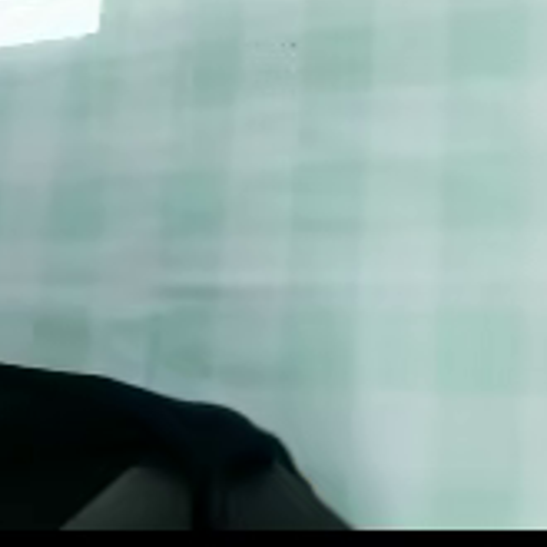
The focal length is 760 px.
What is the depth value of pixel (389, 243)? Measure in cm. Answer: 41.4 cm from the camera.
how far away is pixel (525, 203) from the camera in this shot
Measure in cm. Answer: 39.9 cm from the camera.
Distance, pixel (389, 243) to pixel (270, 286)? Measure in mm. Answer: About 68 mm.
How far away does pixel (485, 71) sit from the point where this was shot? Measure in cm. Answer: I'd estimate 42.2 cm.
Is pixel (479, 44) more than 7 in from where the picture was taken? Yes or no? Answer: yes
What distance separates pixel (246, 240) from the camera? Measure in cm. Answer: Maybe 43.7 cm.
